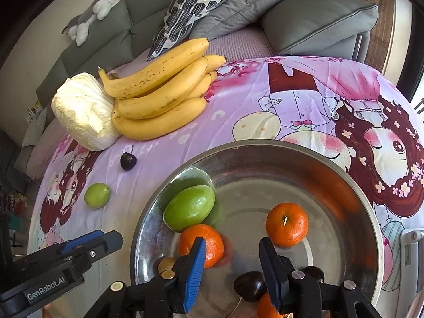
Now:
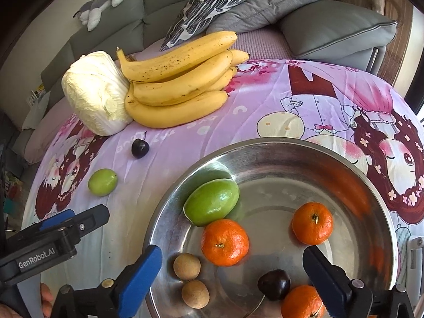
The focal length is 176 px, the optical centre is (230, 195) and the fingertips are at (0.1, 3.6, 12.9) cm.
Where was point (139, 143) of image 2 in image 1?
[127, 157]
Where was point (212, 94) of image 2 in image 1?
[190, 102]
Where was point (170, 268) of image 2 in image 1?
[156, 273]
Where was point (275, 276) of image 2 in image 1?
[250, 278]
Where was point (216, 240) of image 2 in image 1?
[189, 245]
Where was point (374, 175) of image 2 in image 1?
[358, 168]
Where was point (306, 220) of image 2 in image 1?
[277, 222]
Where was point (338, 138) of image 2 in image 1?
[318, 132]
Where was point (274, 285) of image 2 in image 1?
[249, 286]
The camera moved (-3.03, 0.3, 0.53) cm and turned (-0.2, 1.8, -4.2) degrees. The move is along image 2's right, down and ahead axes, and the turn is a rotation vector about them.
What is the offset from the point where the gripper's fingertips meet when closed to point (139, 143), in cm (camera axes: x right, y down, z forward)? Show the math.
In image 1: (127, 157)
Lens distortion: too large to triangulate
Estimated depth ≈ 21.9 cm
Right of the camera ≈ -13.0 cm
Down from the camera ≈ -7.4 cm
From the fingertips = (right, down, depth) - fingertips = (-13.0, -7.4, 21.9) - (0.1, 3.6, 12.9) = (-13.1, -11.0, 9.0) cm
Between the fingers? no
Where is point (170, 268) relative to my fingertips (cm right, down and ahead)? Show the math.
In image 1: (156, 273)
Lens distortion: too large to triangulate
Estimated depth ≈ 15.5 cm
Right of the camera ≈ -5.9 cm
Down from the camera ≈ 7.2 cm
From the fingertips = (right, down, depth) - fingertips = (-5.9, 7.2, 15.5) - (0.1, 3.6, 12.9) = (-6.0, 3.6, 2.6) cm
Between the fingers? no
